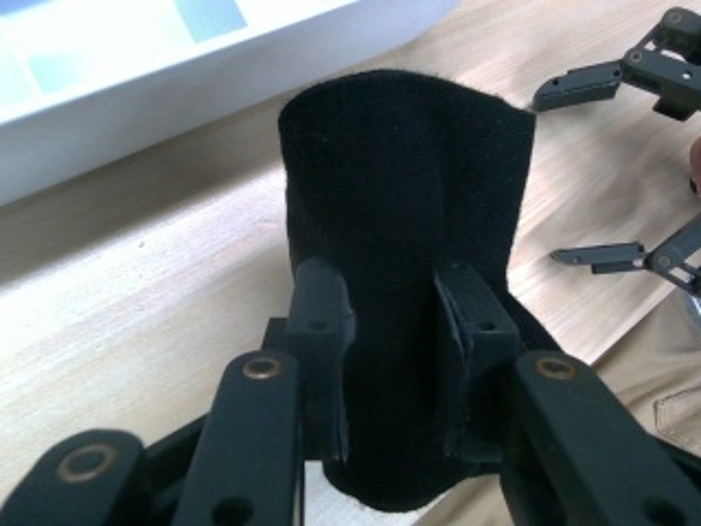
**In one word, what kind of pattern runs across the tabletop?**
Woodgrain

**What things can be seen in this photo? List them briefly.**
Black cloth, two grippers, pale container, wooden table, tan clothing

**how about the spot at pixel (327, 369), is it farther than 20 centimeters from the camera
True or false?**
false

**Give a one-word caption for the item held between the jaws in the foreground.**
Fabric

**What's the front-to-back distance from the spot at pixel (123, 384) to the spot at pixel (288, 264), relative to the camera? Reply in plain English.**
The depth of the spot at pixel (288, 264) exceeds that of the spot at pixel (123, 384) by 2.8 centimeters.

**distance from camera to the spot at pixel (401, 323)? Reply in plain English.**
The range from the camera to the spot at pixel (401, 323) is 9.7 centimeters.

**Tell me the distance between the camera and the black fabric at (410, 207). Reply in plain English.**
Judging by eye, the black fabric at (410, 207) is 9.2 centimeters from the camera.

